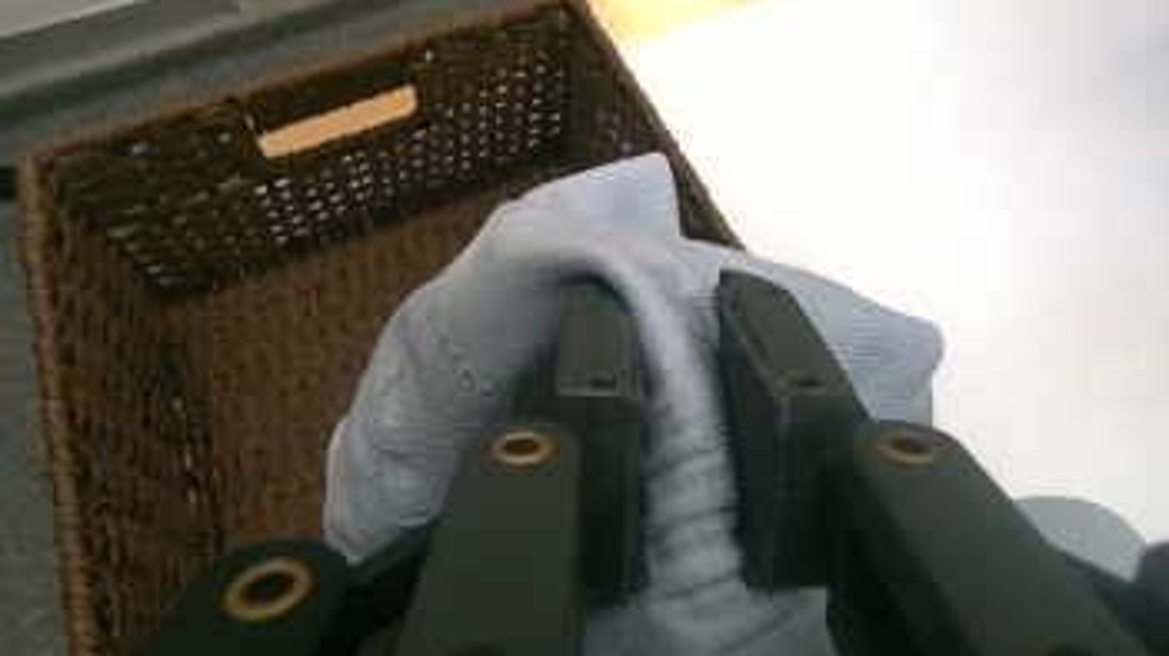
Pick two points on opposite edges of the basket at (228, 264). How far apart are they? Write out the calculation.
Real size ≈ 28.0 cm
Edge pixels: (48, 438), (605, 38)
Apparent size = √((605 - 48)² + (438 - 38)²) = 686 px
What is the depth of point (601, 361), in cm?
8.3
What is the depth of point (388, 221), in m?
0.425
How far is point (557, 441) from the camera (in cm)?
7.2
